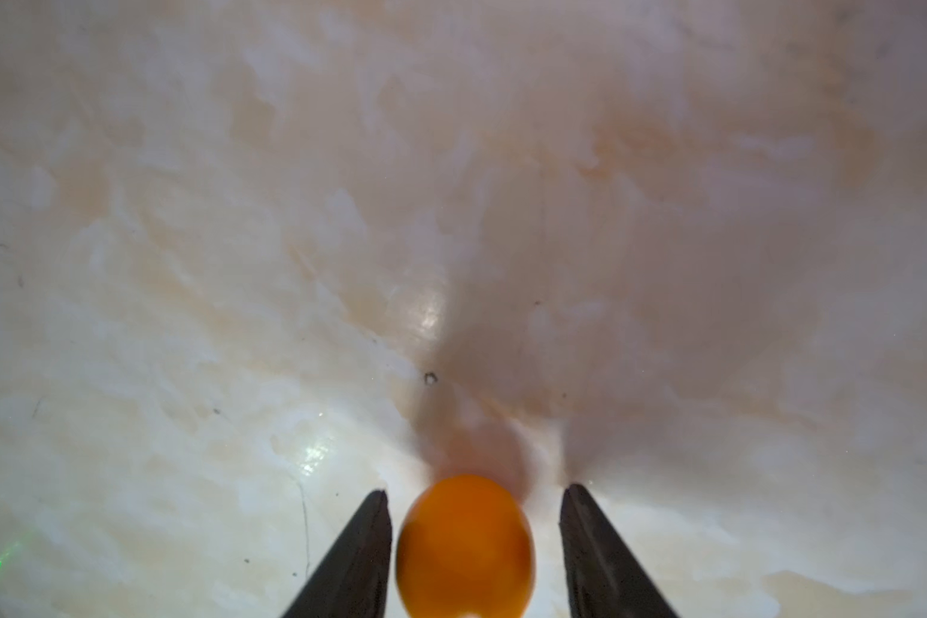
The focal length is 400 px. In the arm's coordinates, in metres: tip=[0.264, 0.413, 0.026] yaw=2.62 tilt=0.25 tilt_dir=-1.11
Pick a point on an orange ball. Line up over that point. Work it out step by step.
Orange ball: at (463, 562)
Going straight down, the gripper lands at: (472, 510)
Error right in the image ≈ 0.000 m
Error up in the image ≈ -0.001 m
Image right, in the arm's axes = (cos(yaw), sin(yaw)) = (cos(2.62), sin(2.62)) = (-0.867, 0.498)
Image up, in the arm's axes = (-sin(yaw), cos(yaw)) = (-0.498, -0.867)
Move = error right · image right + error up · image up = 0.000 · (-0.867, 0.498) + (-0.001) · (-0.498, -0.867) = (0.000, 0.001) m
Target = tip + move = (0.264, 0.413) + (0.000, 0.001) = (0.264, 0.414) m
Length of the move = √(0.000² + 0.001²) = 0.001 m
Already lined up (within 0.02 m)? 0.001 < 0.02, so yes
